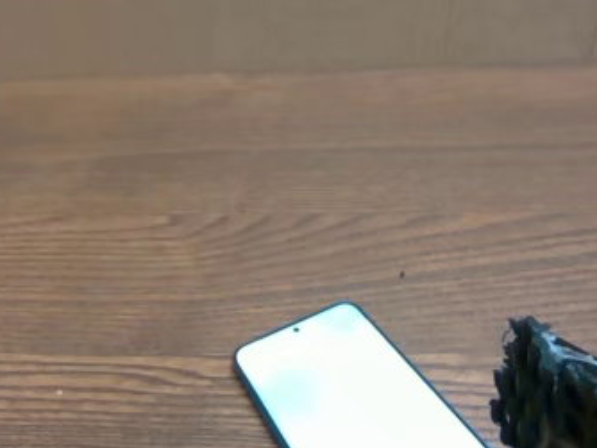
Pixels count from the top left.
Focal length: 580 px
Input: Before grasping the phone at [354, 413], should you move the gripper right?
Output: Yes
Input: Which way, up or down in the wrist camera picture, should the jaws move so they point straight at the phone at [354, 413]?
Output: Down, in the camera frame.
